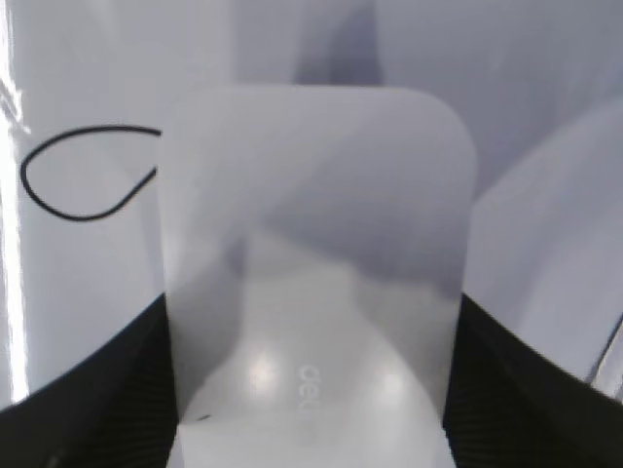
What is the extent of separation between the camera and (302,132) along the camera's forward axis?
8.8 centimetres

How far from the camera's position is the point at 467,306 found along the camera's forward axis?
0.104 meters

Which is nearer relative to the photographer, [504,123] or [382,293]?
[382,293]

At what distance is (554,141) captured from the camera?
0.137 m

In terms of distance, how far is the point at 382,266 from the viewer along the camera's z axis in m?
0.094

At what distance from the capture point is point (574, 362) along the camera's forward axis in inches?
6.55

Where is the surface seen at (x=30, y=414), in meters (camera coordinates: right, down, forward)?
(-0.040, 0.028, 0.068)

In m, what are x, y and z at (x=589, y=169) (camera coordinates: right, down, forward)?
(0.080, -0.014, 0.139)

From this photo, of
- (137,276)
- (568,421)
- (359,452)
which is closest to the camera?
(568,421)

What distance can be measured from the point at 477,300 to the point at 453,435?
0.064 m

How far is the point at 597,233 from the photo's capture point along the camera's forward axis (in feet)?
0.482

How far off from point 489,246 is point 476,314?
5.6cm

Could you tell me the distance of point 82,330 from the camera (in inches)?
6.78

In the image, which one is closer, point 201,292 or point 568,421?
point 568,421

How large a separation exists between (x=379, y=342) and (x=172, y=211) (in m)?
0.049

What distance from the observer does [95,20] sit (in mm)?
131

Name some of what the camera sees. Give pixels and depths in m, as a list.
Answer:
- eraser (311, 244): 0.093 m

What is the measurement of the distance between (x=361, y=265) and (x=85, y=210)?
4.02 inches
